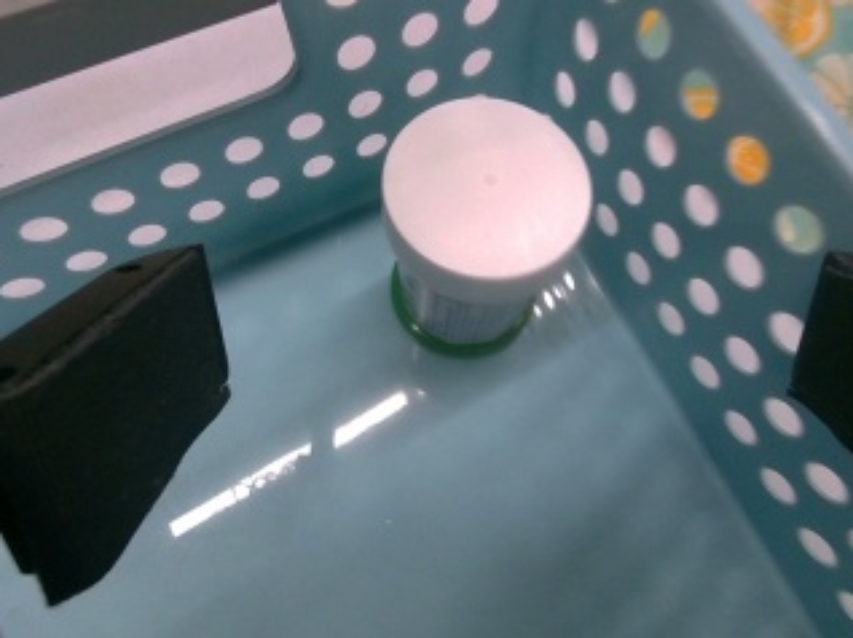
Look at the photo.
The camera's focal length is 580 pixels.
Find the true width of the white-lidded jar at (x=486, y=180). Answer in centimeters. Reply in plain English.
The width of the white-lidded jar at (x=486, y=180) is 3.8 centimeters.
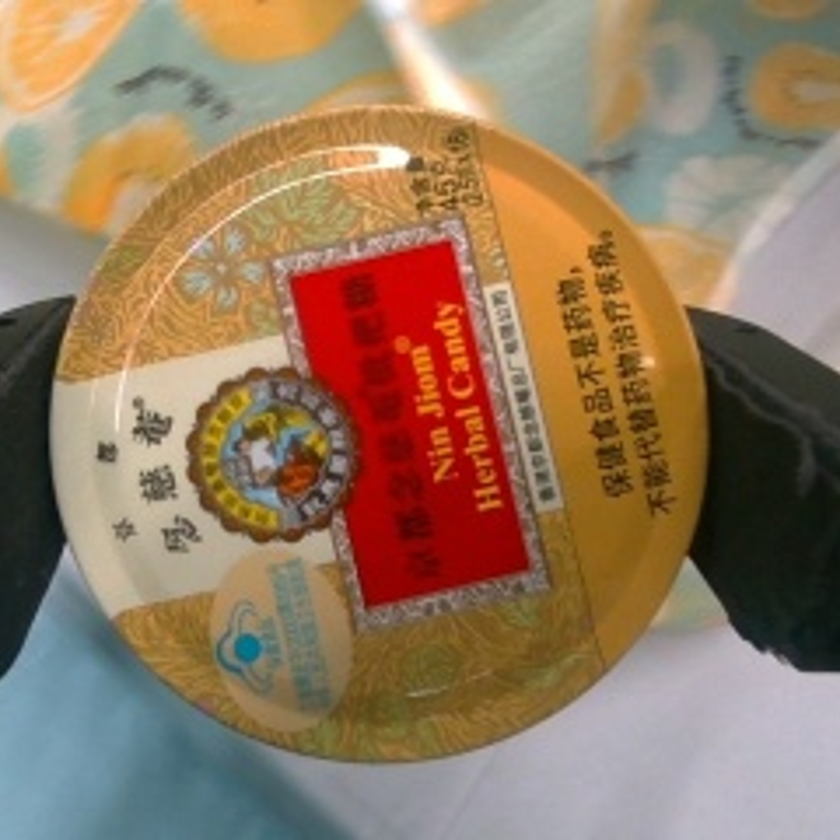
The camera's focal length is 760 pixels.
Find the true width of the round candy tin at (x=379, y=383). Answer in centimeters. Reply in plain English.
The width of the round candy tin at (x=379, y=383) is 6.4 centimeters.
